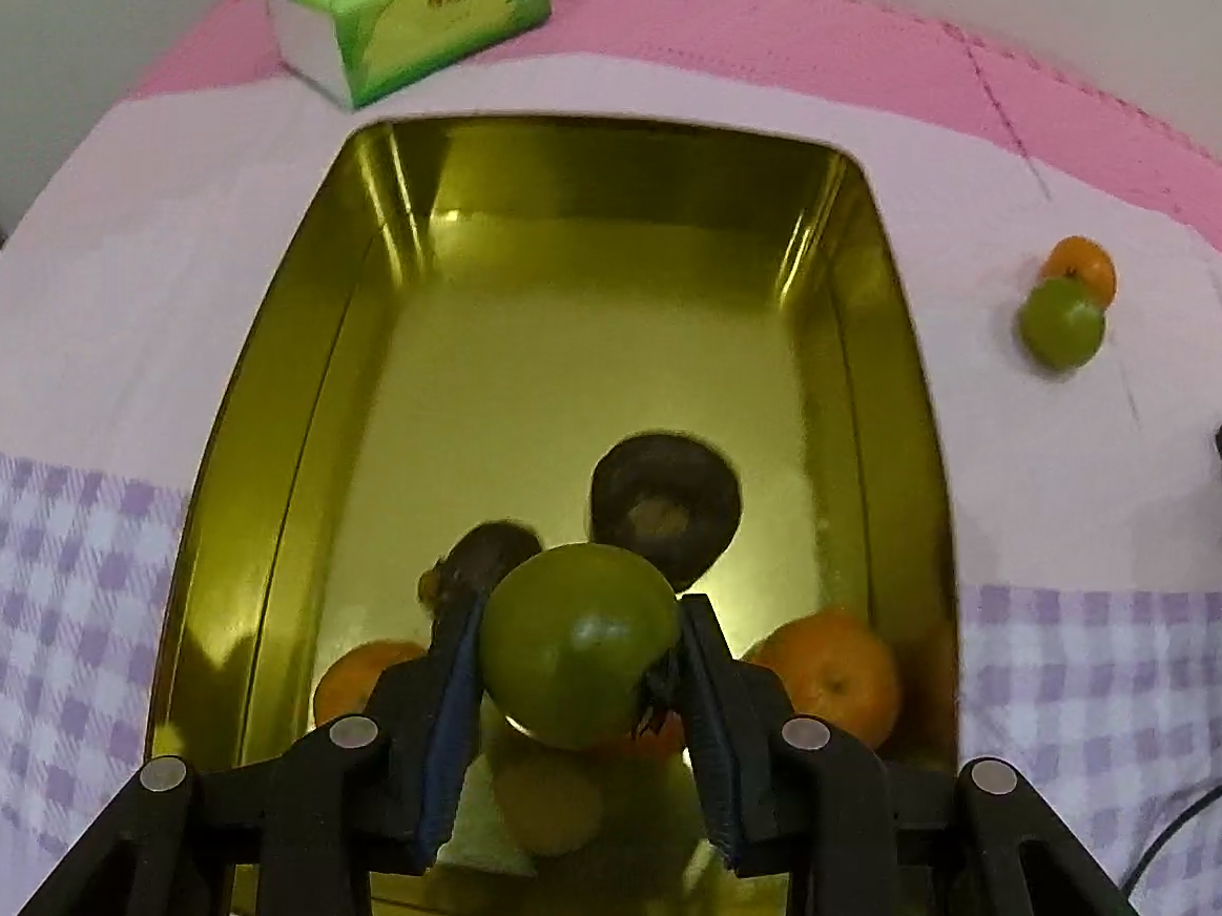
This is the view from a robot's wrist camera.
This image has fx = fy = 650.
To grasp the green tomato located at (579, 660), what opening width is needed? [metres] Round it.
The physical width of the green tomato located at (579, 660) comes out to 0.03 m.
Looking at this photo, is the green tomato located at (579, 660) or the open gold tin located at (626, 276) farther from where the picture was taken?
In terms of distance to the camera, between the green tomato located at (579, 660) and the open gold tin located at (626, 276) the larger belongs to the open gold tin.
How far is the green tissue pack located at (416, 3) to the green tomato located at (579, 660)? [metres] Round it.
From the green tissue pack located at (416, 3) to the green tomato located at (579, 660) it is 0.30 m.
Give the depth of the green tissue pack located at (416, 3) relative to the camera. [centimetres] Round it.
Relative to the camera, the green tissue pack located at (416, 3) sits at a depth of 25 cm.
